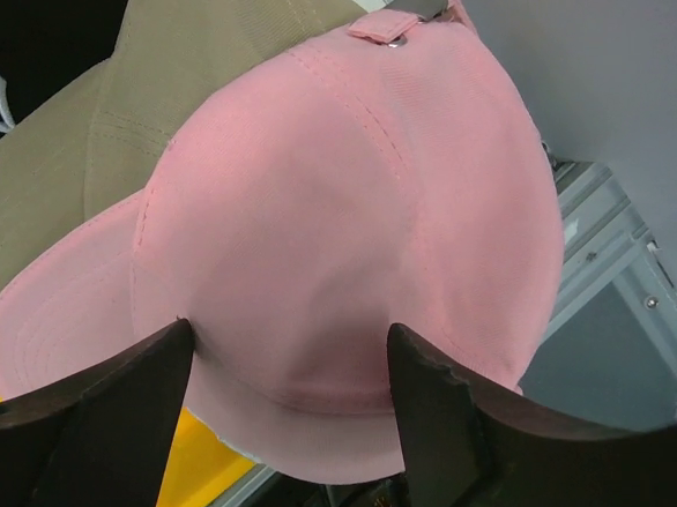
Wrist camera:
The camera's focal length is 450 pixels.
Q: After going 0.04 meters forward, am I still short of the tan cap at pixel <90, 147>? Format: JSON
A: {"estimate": true}
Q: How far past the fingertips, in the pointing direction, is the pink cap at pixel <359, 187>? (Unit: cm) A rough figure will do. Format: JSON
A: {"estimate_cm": 3}
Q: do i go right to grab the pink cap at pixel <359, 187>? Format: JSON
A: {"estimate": true}
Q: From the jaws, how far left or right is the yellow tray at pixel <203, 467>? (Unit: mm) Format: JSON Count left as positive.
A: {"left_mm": 59}
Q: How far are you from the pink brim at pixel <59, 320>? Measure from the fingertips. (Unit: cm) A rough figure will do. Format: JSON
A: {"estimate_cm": 10}
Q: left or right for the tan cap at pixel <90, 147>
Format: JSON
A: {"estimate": "left"}
